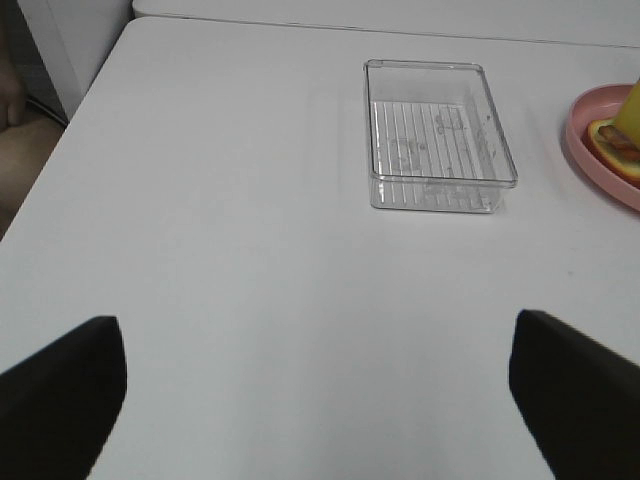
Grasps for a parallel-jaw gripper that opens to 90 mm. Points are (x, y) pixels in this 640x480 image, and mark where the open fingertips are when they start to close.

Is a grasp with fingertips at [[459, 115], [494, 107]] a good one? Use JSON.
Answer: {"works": true}

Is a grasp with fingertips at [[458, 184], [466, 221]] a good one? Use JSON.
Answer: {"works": true}

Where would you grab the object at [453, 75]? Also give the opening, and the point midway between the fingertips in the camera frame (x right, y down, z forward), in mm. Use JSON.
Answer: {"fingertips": [[457, 126], [511, 138]], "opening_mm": 56, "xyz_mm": [177, -91, 529]}

